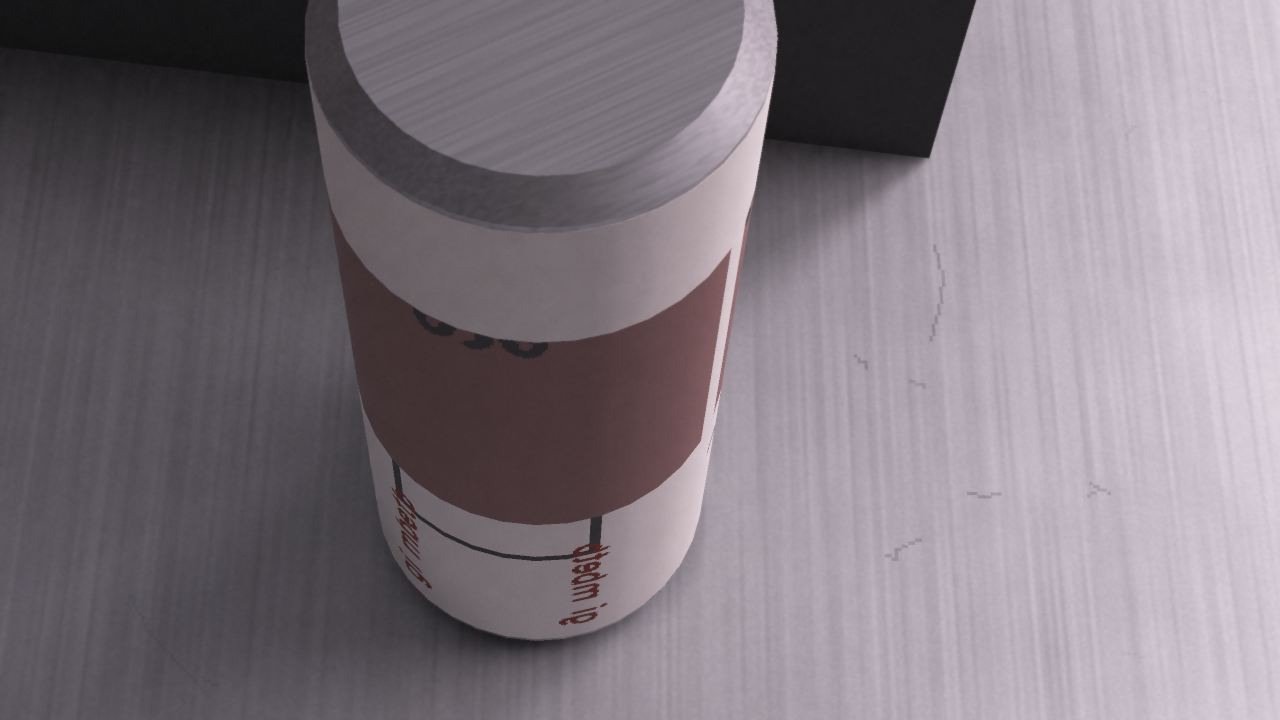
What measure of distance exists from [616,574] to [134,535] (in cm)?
8.3

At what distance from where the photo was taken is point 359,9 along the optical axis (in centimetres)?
23.6

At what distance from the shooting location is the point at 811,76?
0.373m

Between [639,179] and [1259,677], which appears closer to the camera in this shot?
[639,179]

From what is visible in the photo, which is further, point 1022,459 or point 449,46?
point 1022,459

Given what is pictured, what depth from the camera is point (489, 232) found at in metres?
0.230

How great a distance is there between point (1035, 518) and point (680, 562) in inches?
2.41

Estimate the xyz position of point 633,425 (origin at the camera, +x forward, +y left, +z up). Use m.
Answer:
(0.278, 0.001, -0.008)

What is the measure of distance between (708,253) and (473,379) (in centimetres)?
3.4

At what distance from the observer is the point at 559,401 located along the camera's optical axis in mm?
265

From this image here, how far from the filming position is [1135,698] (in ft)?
1.129

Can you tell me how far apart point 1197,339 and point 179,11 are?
0.615 ft

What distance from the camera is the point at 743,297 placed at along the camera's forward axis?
1.232ft

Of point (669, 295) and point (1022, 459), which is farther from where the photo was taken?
point (1022, 459)

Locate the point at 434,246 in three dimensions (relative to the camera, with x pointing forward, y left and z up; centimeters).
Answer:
(23.7, 2.3, 1.3)

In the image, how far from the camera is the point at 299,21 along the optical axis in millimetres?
376

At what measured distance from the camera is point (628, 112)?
0.758 ft
